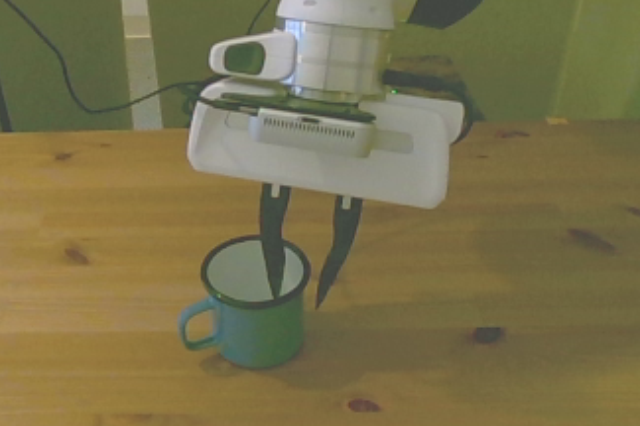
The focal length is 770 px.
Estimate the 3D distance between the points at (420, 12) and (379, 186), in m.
0.154
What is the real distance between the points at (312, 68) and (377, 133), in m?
0.072
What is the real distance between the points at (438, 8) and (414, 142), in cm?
12.6
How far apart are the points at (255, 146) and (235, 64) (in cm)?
6.6
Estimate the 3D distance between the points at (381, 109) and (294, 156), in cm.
7.3
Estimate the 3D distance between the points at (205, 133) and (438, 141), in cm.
17.4
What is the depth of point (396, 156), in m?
0.561
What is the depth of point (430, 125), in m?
0.550
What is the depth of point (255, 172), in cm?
59.0
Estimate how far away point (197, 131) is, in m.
0.591
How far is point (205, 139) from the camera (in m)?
0.593
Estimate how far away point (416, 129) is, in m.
0.553
